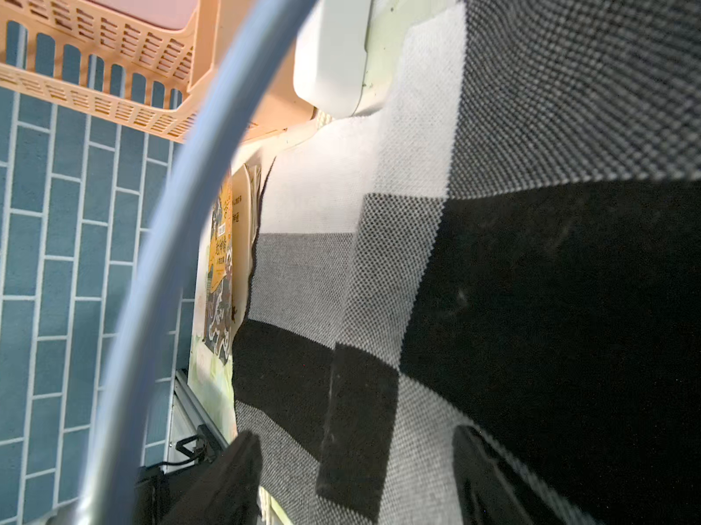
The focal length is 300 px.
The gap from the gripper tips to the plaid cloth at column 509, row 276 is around 7.6cm.
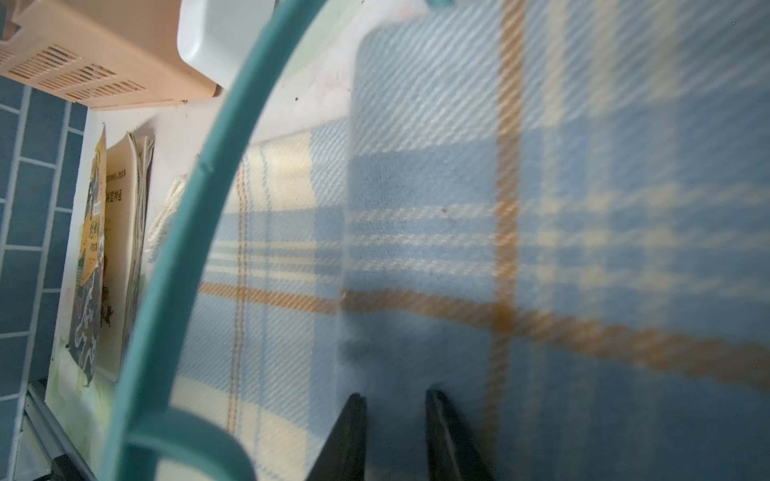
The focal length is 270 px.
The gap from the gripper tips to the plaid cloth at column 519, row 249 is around 6.5cm.
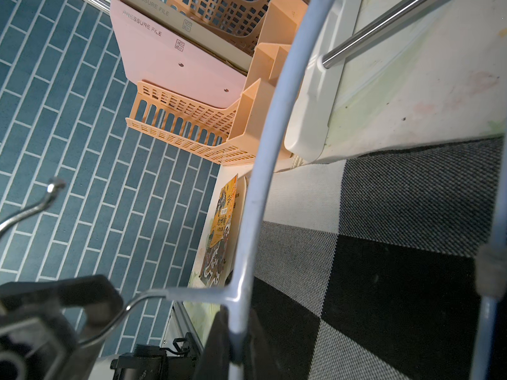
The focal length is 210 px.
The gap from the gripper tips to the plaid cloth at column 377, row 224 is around 14.5cm.
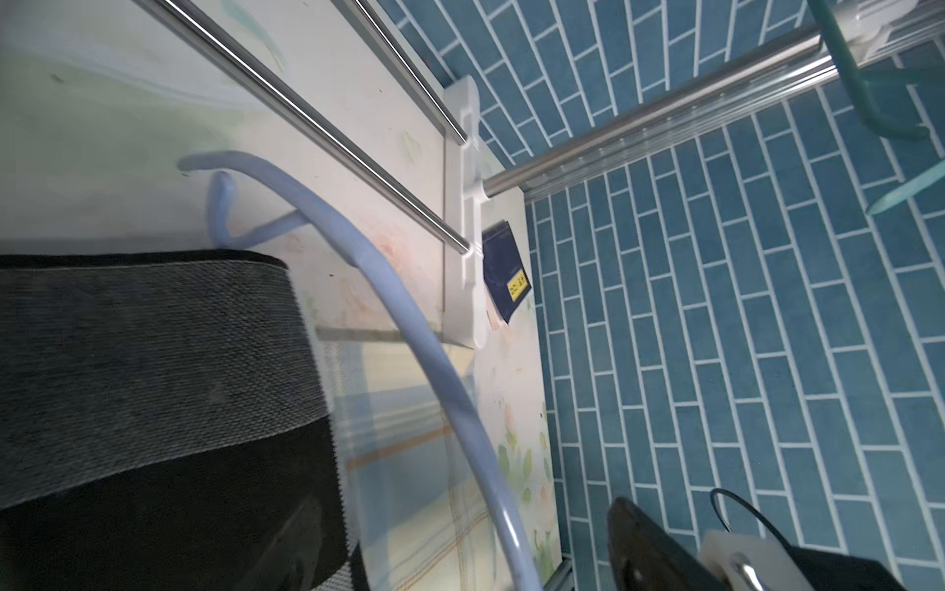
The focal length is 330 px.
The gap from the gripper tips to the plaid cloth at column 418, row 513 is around 23.4cm.
